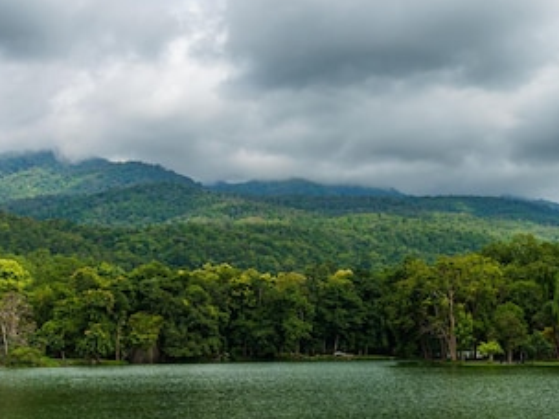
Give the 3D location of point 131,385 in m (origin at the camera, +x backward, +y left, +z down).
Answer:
(-68.21, 11.93, 14.32)

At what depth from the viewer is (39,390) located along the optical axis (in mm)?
62195

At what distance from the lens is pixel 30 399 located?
178ft

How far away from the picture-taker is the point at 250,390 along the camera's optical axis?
6001cm

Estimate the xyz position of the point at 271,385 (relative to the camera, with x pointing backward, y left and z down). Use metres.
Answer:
(-65.62, 0.59, 13.98)

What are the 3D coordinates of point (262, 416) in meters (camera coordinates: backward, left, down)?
(-42.61, 0.86, 10.68)

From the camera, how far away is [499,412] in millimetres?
41389

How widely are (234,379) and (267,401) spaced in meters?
23.4

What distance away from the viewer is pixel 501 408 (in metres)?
43.1

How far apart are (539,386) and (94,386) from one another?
34131mm

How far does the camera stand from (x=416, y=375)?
246ft

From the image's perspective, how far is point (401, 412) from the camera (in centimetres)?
4267

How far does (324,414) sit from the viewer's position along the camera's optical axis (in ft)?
140

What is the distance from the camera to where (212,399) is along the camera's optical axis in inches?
2092

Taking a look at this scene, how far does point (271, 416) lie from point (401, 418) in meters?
6.88
